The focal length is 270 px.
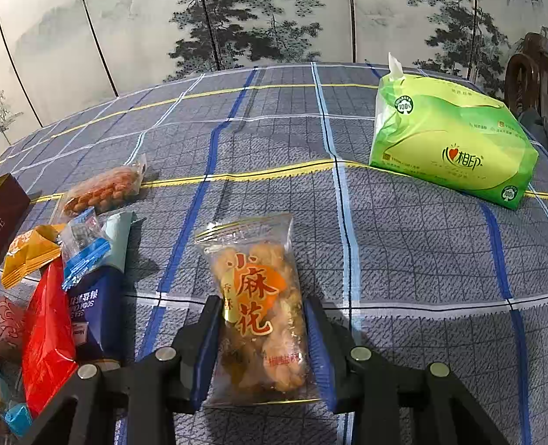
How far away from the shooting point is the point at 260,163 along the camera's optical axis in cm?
21.3

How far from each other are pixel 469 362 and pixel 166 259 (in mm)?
182

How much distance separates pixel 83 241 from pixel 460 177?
25.4 centimetres

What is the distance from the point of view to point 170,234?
171mm

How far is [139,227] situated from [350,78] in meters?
0.354

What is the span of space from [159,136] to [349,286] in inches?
10.21

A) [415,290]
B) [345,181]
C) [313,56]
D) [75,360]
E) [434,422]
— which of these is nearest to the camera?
[434,422]

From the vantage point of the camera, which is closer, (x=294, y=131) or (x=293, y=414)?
(x=293, y=414)

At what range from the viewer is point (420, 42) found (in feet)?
2.335

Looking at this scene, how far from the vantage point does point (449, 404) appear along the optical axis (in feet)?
0.154

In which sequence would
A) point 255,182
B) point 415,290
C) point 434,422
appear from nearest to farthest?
point 434,422, point 415,290, point 255,182

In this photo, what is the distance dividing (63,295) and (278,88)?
340 millimetres

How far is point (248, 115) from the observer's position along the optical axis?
28.3 centimetres

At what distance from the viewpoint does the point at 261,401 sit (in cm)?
8.8

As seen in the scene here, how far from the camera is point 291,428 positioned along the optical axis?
88 mm

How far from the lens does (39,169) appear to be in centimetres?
30.8

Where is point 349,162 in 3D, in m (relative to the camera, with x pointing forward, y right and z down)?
(0.180, 0.053, -0.042)

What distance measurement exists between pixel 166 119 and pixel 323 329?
1.077 ft

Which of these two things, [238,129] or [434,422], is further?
[238,129]

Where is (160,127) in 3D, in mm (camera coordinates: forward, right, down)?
(293, -137, -117)

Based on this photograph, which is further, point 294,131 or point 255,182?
point 294,131

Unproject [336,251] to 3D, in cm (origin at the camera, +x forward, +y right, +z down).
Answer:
(14.7, 3.5, 1.6)

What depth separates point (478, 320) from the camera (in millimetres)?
106
